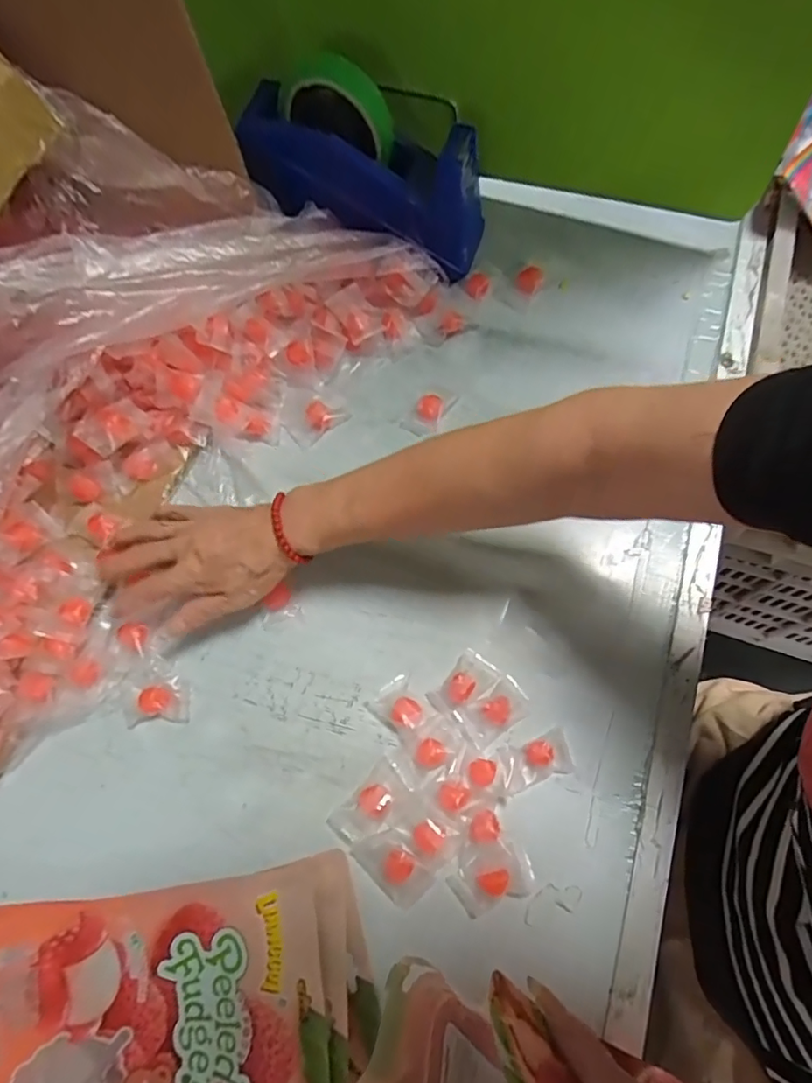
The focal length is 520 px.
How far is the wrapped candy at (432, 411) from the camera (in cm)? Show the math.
Edge pixels: (448, 391), (421, 437)
Physical span ≈ 4.7 cm
Apparent span = √((448 − 421)² + (437 − 391)²) = 53 px
Distance from the camera = focal length × physical span ÷ apparent span = 520 × 4.7 ÷ 53 = 46.1 cm
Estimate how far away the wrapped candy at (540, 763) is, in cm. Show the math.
Edge pixels: (503, 782), (571, 759)
Physical span ≈ 5.2 cm
Apparent span = √((571 − 503)² + (782 − 759)²) = 72 px
Distance from the camera = focal length × physical span ÷ apparent span = 520 × 5.2 ÷ 72 = 37.6 cm
